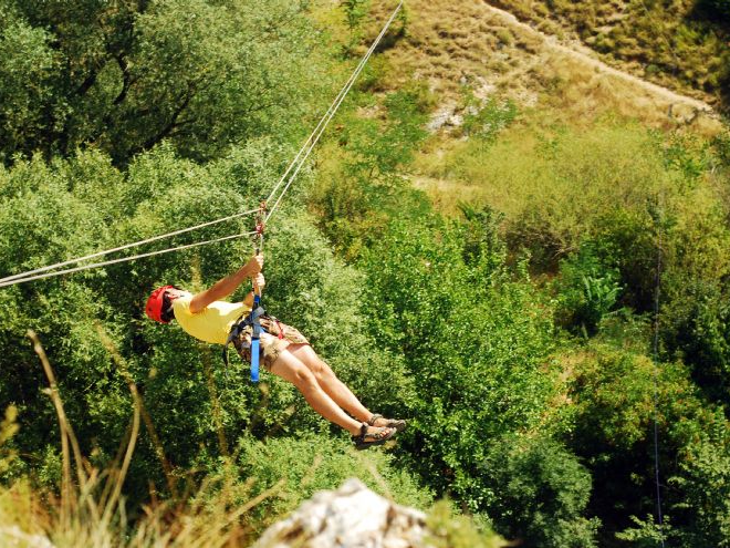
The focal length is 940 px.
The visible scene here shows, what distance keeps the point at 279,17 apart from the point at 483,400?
37.4ft

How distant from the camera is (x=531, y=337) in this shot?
60.5 feet

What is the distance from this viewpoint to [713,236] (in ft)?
81.7

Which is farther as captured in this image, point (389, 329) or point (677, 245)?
point (677, 245)

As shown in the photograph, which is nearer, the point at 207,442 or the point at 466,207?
the point at 207,442

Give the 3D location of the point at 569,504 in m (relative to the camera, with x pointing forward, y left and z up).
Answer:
(16.05, -3.49, -3.93)

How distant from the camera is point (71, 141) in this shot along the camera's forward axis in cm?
2133

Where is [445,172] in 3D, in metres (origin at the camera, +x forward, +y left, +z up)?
(30.96, -2.64, 3.36)

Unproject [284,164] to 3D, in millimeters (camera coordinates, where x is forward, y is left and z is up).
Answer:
(17398, 1484, 2027)

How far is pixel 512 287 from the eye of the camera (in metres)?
19.5

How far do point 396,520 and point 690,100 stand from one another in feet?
111

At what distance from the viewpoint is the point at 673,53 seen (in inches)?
1440

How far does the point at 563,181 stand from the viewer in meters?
27.6

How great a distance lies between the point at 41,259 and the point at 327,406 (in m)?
8.12

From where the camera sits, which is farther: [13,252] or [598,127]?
[598,127]

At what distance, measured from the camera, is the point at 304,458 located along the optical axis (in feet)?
44.3

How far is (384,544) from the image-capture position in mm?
4839

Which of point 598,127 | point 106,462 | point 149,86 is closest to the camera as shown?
point 106,462

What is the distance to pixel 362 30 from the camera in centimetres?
3709

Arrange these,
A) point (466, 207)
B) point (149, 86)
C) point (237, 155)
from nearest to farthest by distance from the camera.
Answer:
point (237, 155), point (149, 86), point (466, 207)

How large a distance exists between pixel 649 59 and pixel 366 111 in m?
11.6

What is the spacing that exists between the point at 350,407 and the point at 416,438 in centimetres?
846

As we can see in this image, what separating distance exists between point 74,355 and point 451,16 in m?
27.5
